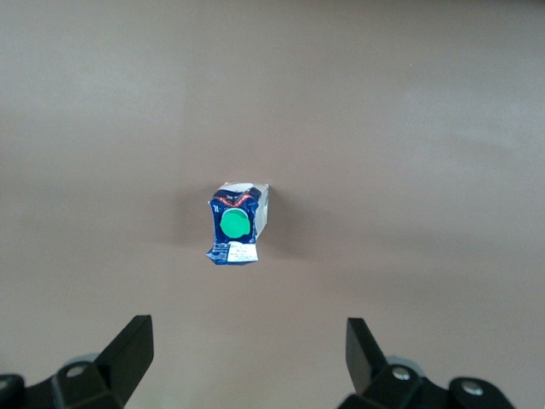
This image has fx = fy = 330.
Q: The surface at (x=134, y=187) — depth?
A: 56.8cm.
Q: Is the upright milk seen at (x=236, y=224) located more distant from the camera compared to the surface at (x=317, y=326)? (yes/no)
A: No.
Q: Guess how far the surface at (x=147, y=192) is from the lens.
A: 57.0cm.
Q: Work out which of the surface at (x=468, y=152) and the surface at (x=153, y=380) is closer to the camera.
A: The surface at (x=468, y=152).
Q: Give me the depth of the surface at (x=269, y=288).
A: 60.1cm.
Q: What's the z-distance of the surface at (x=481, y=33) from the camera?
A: 51.8cm.
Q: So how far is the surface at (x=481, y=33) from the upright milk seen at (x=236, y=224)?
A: 49.5cm.
